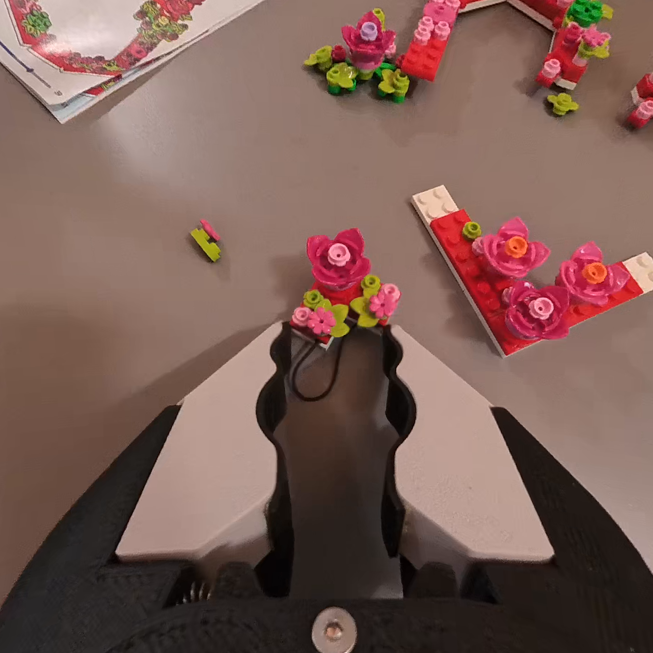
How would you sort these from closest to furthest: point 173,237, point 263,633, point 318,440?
point 263,633, point 318,440, point 173,237

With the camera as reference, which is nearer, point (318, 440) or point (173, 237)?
point (318, 440)

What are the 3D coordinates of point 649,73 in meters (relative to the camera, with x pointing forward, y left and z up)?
(0.198, -0.157, 0.121)

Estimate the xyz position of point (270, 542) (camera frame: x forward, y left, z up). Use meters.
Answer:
(0.071, 0.011, -0.042)

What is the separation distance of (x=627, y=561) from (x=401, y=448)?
0.041 m

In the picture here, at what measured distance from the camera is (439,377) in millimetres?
102

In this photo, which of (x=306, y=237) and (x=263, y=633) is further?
(x=306, y=237)

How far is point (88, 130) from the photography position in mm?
193

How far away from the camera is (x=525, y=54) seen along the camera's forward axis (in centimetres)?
21.5

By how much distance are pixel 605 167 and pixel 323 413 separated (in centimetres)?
17.7

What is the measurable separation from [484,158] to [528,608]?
187 mm

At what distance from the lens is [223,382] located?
4.03 inches

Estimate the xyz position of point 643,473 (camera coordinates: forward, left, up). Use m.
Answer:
(0.136, -0.117, -0.055)

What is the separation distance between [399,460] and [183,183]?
0.160 m

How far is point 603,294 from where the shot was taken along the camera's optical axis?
13.7 cm

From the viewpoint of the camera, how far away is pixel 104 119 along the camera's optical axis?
19.6cm

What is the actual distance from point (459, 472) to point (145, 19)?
26.4 centimetres

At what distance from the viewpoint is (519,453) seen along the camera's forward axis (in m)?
0.078

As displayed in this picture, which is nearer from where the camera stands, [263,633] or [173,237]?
[263,633]

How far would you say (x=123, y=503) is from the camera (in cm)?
7.0

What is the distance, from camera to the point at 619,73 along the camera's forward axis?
8.30 inches

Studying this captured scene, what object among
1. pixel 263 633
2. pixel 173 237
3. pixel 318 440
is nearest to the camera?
pixel 263 633

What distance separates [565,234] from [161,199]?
0.179 m
